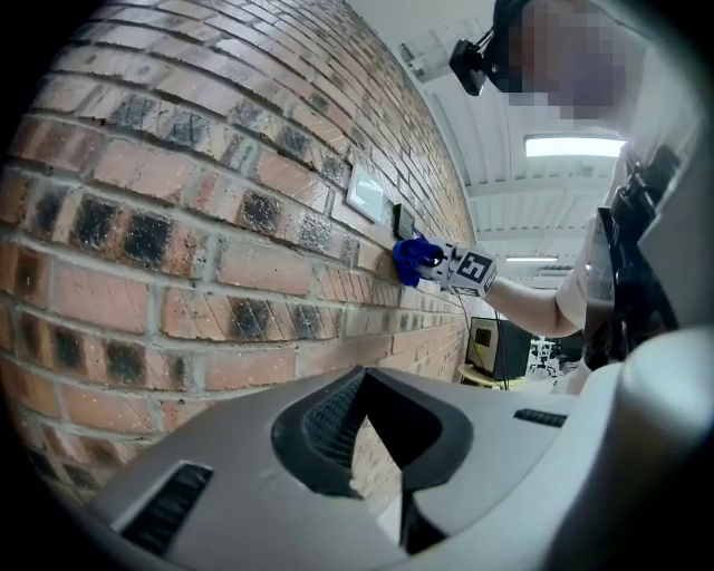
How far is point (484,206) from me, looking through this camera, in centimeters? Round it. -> around 237 cm
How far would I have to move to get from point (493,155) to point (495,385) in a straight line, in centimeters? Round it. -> around 241 cm
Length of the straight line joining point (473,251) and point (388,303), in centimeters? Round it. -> around 21 cm
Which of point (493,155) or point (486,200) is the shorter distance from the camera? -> point (493,155)
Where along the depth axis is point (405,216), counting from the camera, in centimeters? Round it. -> around 41 cm
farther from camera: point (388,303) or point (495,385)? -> point (495,385)
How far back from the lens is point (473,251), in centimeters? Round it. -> around 28 cm
